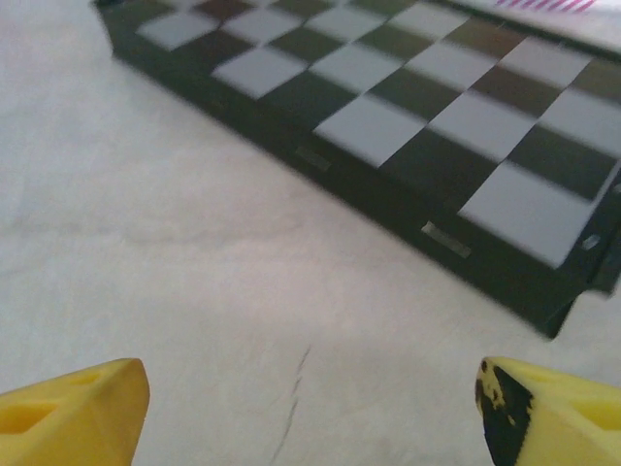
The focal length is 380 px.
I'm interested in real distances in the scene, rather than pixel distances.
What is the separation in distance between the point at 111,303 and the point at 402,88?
184 mm

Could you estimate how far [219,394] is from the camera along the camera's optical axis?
15.1 cm

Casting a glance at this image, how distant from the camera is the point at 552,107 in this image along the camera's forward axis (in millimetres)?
198

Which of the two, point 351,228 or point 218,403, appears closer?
point 218,403

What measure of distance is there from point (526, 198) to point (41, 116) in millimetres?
302

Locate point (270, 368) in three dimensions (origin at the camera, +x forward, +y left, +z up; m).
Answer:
(0.157, 0.015, -0.055)

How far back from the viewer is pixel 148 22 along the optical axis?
25.9 cm

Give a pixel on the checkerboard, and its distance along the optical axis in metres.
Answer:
(408, 116), 0.193 metres

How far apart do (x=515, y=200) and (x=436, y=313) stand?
5.9 centimetres

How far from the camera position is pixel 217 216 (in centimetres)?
20.7

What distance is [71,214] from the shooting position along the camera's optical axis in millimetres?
209

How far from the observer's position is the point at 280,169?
0.228 meters

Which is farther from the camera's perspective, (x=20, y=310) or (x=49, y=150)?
(x=49, y=150)

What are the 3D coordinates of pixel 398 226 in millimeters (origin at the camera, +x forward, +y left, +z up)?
(185, -45, 4)

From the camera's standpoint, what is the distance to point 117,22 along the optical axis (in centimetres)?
26.1

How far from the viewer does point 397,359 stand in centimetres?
15.9

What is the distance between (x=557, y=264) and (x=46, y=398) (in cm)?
15.8

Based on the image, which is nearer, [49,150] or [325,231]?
[325,231]
